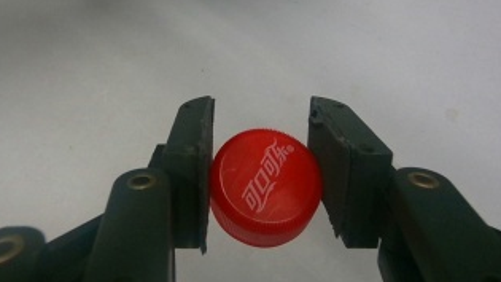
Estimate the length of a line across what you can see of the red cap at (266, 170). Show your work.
Real size ≈ 2.8 cm
Opposite edges: (266, 129), (266, 246)
Size in pixels = 246 − 129 = 117 px
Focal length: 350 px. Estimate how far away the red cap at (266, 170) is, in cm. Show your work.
Depth = focal length × real size ÷ size in pixels = 350 × 2.8 ÷ 117 = 8.4 cm
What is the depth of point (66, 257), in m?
0.062
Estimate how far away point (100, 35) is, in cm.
21.4
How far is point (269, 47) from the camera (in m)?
0.199
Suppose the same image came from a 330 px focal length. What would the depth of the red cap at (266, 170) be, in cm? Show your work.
Depth = focal length × real size ÷ size in pixels = 330 × 2.8 ÷ 117 = 7.9 cm
